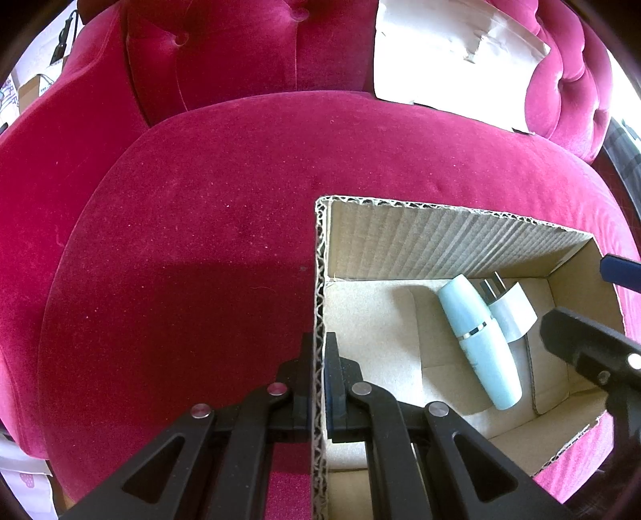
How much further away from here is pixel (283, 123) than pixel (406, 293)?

I'd say 0.09 m.

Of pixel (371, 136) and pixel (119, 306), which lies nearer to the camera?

Should be pixel (119, 306).

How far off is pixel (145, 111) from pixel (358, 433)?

Around 0.52 m.

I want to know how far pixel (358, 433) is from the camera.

0.06 m from the camera.

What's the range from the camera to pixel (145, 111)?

Its depth is about 0.28 m.

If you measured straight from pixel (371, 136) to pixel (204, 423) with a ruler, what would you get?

Best guess: 0.26 m.

